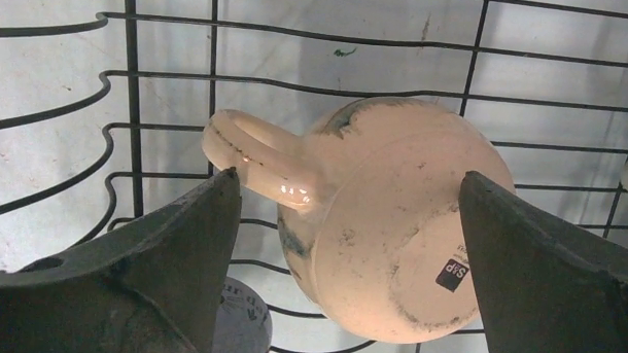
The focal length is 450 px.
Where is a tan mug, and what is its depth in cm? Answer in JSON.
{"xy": [360, 179], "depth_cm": 15.3}
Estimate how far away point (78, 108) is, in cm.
22.9
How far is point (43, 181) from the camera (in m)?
0.239
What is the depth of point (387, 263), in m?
0.152
